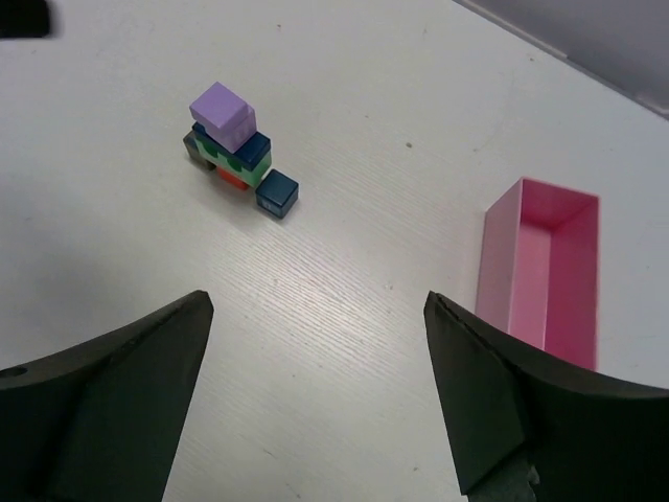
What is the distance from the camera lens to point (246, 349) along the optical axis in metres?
0.358

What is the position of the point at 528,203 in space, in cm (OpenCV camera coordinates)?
(18.5, -5.2, 39.0)

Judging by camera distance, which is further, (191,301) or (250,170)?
(250,170)

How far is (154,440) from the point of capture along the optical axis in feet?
0.348

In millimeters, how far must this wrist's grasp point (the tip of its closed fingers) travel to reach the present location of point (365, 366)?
231

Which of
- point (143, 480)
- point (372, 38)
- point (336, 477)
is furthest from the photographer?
point (372, 38)

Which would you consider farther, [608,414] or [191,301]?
[191,301]

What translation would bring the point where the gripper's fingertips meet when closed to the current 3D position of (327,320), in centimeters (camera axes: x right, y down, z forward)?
(0.0, 4.1, 22.3)

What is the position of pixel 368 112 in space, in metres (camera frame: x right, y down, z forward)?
(0.037, -0.158, 0.445)

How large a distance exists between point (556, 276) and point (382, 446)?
0.228 m

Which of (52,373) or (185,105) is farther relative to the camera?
(185,105)

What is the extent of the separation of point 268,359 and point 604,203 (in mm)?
389

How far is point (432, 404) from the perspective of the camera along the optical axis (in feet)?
1.178

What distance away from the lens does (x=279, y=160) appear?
1.368 feet

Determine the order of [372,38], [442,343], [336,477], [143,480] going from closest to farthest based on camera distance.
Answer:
[143,480], [442,343], [336,477], [372,38]

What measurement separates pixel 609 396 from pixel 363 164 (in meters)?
0.386

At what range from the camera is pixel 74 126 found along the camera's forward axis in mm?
407

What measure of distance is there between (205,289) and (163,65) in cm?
25.5

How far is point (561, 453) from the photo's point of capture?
6.4 centimetres

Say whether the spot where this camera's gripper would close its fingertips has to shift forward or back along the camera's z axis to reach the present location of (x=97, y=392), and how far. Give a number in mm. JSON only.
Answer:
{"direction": "back", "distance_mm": 69}

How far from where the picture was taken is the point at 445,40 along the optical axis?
487 millimetres

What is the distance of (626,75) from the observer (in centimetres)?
50.9

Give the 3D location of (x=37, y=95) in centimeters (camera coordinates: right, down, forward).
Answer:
(-30.4, -16.5, 41.3)

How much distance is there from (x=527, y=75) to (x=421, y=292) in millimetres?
303

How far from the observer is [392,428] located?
13.78 inches

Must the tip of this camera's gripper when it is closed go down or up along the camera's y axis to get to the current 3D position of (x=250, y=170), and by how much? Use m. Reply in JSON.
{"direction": "up", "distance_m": 0.089}

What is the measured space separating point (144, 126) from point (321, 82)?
0.631ft
